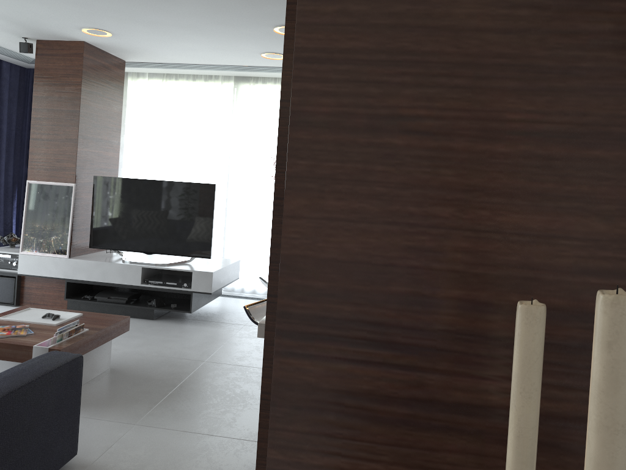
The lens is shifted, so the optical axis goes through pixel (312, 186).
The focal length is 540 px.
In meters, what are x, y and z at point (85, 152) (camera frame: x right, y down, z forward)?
(-2.20, -0.33, 5.24)

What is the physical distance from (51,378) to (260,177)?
418cm

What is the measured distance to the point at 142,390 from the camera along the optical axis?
3.36 metres

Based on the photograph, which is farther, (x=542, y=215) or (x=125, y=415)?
(x=125, y=415)

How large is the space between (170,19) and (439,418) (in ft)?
13.8

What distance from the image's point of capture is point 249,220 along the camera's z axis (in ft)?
20.9

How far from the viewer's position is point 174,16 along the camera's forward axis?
4.12 meters

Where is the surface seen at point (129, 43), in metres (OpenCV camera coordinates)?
(-1.72, -1.34, 5.06)

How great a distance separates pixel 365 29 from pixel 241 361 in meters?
3.84

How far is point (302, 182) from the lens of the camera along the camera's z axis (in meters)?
0.49

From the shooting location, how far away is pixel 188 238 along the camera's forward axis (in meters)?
5.09

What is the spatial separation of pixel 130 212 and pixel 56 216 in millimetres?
678

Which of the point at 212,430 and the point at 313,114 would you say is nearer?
the point at 313,114

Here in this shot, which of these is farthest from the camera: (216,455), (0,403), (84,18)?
(84,18)

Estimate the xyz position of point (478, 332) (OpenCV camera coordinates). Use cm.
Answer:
(14, 13, 47)

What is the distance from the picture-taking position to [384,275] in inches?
19.0

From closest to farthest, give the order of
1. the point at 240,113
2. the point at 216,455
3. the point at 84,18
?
the point at 216,455, the point at 84,18, the point at 240,113

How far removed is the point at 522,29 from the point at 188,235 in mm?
4848

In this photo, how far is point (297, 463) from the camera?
1.62 feet

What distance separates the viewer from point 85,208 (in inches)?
209

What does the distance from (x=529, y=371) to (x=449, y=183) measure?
0.76ft

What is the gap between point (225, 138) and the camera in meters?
6.46
